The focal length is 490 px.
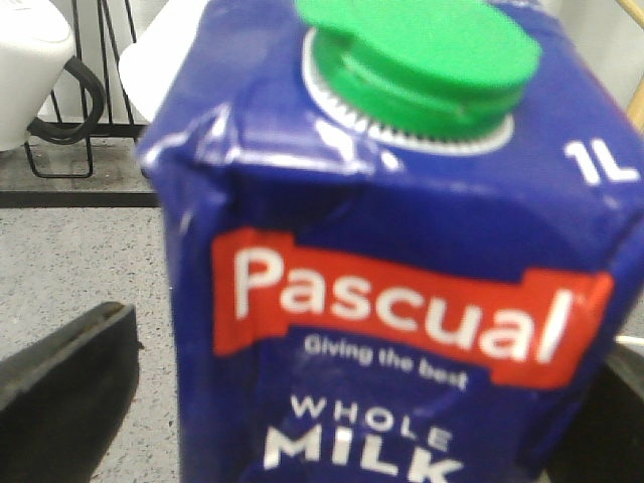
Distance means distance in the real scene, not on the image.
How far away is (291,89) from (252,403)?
0.05 metres

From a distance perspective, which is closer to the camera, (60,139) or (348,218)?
(348,218)

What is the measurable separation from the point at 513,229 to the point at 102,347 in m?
0.07

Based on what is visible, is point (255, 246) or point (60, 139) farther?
point (60, 139)

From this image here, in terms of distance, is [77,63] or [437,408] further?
[77,63]

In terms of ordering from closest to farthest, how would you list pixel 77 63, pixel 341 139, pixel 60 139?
pixel 341 139
pixel 77 63
pixel 60 139

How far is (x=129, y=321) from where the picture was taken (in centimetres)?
9.0

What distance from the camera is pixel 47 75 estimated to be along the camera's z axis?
0.32 m

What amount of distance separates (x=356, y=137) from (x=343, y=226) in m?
0.01

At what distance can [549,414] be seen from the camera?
0.237 feet

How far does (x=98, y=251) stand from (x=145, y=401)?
5.23 inches

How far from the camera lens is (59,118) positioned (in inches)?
15.22

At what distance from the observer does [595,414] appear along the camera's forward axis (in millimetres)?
74

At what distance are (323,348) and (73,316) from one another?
0.26 metres

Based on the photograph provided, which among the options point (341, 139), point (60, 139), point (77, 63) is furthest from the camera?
point (60, 139)

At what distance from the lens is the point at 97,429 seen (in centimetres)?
8.1

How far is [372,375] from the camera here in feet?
0.24

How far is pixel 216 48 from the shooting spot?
2.92 inches

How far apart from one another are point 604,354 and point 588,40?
1.825 feet

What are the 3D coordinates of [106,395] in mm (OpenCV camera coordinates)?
(-36, 29, 83)

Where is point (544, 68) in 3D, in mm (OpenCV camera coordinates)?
(34, -23, 76)

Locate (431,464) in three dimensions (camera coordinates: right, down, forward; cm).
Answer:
(1.8, 4.0, 8.1)

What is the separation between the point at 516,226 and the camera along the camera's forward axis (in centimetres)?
6.2
